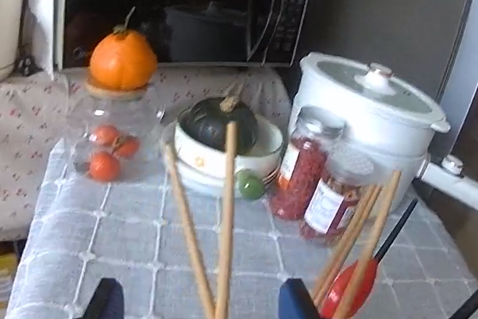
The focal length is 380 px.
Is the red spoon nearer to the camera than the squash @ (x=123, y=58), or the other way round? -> the red spoon
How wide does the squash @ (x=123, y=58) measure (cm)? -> 7.9 centimeters
